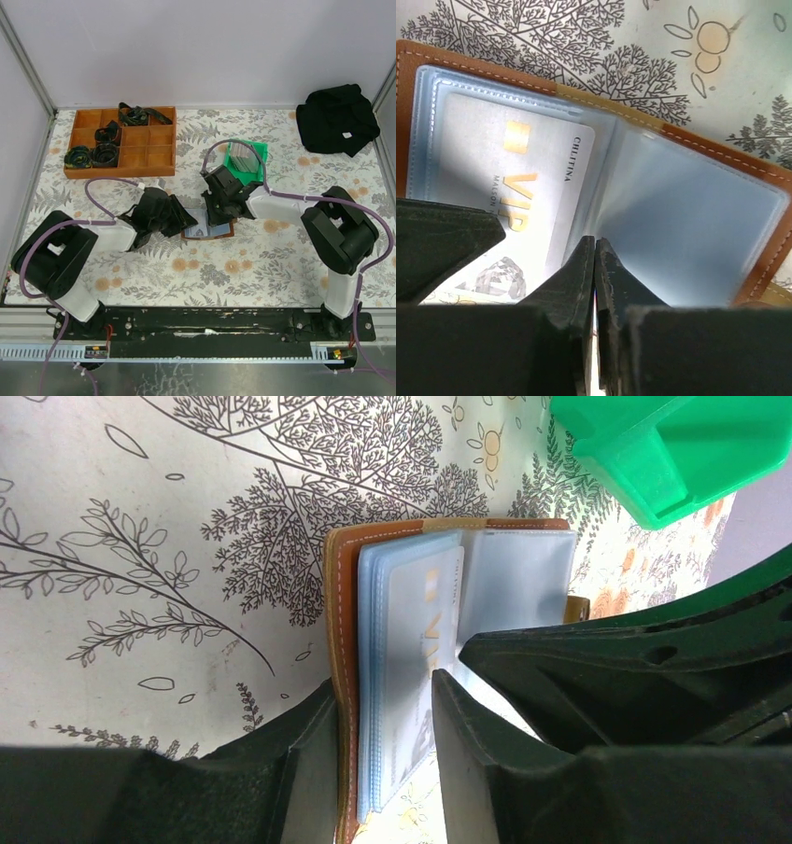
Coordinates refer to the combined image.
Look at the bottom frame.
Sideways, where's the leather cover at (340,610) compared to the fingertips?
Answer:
14 mm to the left.
